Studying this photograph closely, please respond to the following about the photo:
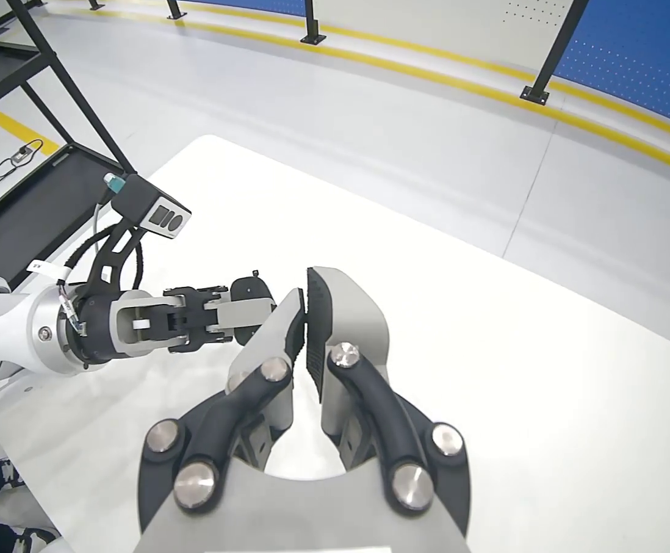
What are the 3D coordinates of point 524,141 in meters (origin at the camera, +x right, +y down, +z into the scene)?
(0.968, -0.677, 1.493)

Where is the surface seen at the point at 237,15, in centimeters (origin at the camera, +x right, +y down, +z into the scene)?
(-80.2, -215.1, 224.2)

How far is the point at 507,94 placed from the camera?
5.354ft

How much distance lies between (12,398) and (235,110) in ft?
5.905

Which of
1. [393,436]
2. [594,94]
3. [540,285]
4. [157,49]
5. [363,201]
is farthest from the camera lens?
[157,49]

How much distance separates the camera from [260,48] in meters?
2.070

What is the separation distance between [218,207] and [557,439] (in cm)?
55.2

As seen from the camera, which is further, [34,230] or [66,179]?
[66,179]

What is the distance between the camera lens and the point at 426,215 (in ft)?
4.259

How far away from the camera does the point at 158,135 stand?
1636mm

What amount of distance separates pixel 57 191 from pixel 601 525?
4.580 ft

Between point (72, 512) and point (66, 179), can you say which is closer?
point (72, 512)

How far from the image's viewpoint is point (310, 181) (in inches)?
19.86

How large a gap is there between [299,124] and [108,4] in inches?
128.81

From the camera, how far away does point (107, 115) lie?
5.846 feet

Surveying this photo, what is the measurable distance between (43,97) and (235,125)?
1.779 m

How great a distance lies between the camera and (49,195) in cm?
85.1

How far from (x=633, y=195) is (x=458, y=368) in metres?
1.636

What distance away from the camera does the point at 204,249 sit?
17.68 inches

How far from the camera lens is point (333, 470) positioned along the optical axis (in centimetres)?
30.7

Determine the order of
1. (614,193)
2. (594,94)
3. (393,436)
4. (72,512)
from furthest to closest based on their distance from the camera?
1. (594,94)
2. (614,193)
3. (72,512)
4. (393,436)

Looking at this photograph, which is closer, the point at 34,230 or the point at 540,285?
the point at 540,285

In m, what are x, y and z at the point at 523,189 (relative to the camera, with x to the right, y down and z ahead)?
(0.857, -0.387, 1.349)
